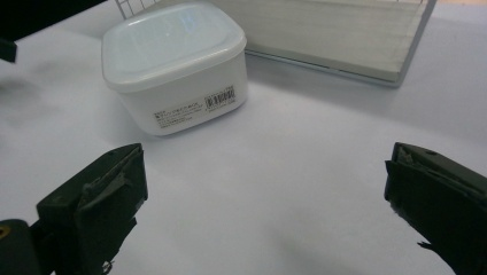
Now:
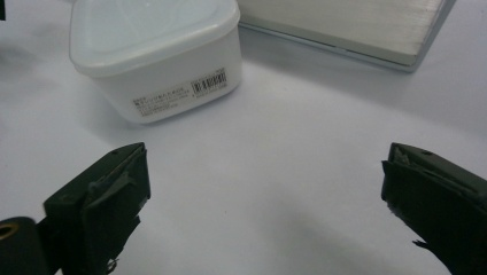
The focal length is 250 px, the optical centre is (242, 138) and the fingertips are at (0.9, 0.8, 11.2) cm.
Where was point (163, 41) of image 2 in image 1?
[182, 62]
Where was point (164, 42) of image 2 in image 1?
[184, 63]
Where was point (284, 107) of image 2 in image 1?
[286, 119]
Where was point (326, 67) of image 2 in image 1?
[322, 85]
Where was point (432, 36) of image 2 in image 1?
[410, 56]
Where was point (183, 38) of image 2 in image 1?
[199, 60]
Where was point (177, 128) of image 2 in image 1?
[191, 139]
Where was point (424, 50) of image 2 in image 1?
[405, 68]
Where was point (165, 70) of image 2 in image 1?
[184, 87]
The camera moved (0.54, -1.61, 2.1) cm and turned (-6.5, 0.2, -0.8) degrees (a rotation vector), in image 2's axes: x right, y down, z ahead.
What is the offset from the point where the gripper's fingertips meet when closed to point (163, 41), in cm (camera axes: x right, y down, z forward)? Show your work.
In image 1: (182, 62)
Lens distortion: small
Corrected for the turn = (182, 62) rotated by (6.5, -0.2, 0.8) degrees = (180, 29)
Disparity in x = 180 - 163 = 17 px
Pixels from centre = 180 - 242 = -62 px
Depth = (focal length · move right - pixels from centre · move ahead) / disparity = (250 · 0.54 - (-62) · 2.1) / 17 = (135 - (-130.2)) / 17 = 265.2 / 17 = 15.6 cm
Right of the camera = (x - centre x) · depth / focal length = (163 - 242) · 15.6 / 250 = -4.9 cm
Down from the camera = (y - centre y) · depth / focal length = (41 - 138) · 15.6 / 250 = -6.1 cm
Offset = (right, down, depth) - fingertips = (-4.9, -6.1, 15.6) - (0.9, 0.8, 11.2) = (-5.8, -6.9, 4.4) cm
If I closed now, would that point be between the fingertips? no
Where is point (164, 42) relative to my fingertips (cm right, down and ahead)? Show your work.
In image 1: (184, 63)
Lens distortion: small
Corrected for the turn = (184, 63) rotated by (6.5, -0.2, 0.8) degrees = (182, 30)
Disparity in x = 182 - 164 = 18 px
Pixels from centre = 182 - 242 = -60 px
Depth = (focal length · move right - pixels from centre · move ahead) / disparity = (250 · 0.54 - (-60) · 2.1) / 18 = (135 - (-126)) / 18 = 261 / 18 = 14.5 cm
Right of the camera = (x - centre x) · depth / focal length = (164 - 242) · 14.5 / 250 = -4.5 cm
Down from the camera = (y - centre y) · depth / focal length = (42 - 138) · 14.5 / 250 = -5.6 cm
Offset = (right, down, depth) - fingertips = (-4.5, -5.6, 14.5) - (0.9, 0.8, 11.2) = (-5.4, -6.4, 3.3) cm
If I closed now, would that point be between the fingertips? no
